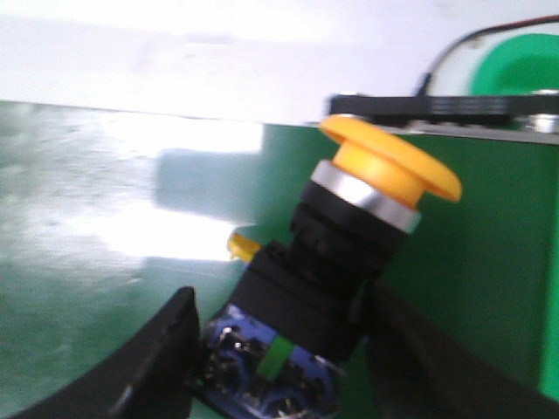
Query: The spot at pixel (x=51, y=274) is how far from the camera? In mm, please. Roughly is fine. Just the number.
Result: 193
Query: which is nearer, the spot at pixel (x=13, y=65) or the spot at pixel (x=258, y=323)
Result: spot at pixel (x=258, y=323)
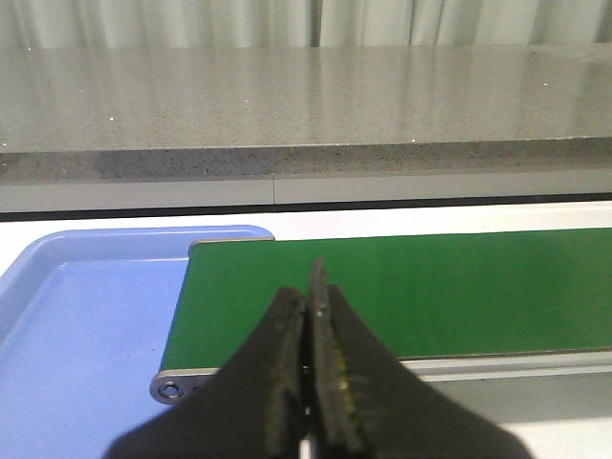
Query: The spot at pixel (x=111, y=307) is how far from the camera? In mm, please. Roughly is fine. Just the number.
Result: 442
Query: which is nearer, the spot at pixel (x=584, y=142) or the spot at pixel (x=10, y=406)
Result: spot at pixel (x=10, y=406)
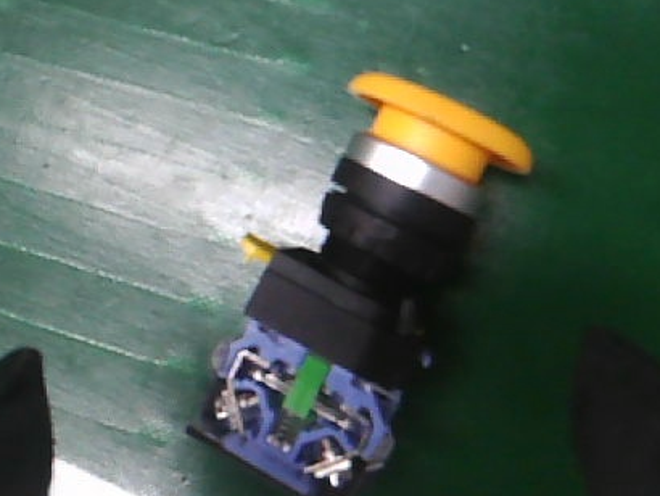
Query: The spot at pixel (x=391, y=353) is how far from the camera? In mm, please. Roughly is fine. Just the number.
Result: 151
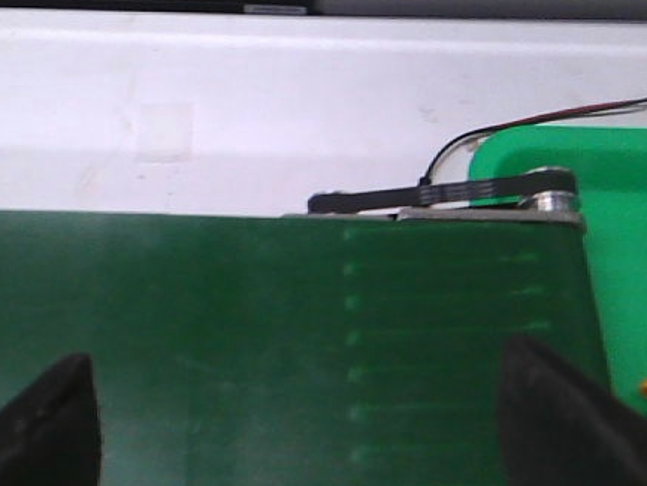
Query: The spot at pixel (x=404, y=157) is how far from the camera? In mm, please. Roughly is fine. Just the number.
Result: 403
